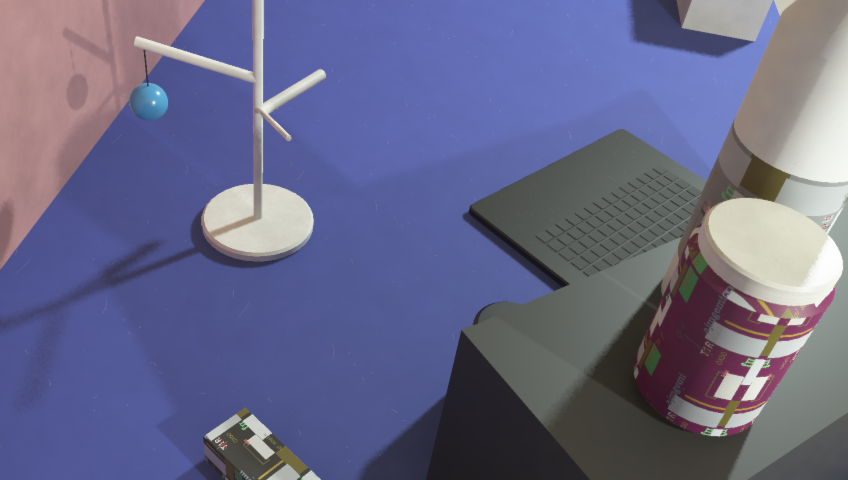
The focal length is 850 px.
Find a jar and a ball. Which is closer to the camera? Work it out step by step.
Jar: pixel (736, 314), depth ~ 49.4 cm
Ball: pixel (148, 101), depth ~ 89.1 cm
Depths: 49.4 < 89.1
Answer: jar
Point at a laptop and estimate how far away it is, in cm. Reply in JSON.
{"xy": [593, 207], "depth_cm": 110.2}
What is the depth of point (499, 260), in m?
1.02
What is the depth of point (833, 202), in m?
0.55
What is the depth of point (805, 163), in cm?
52.7
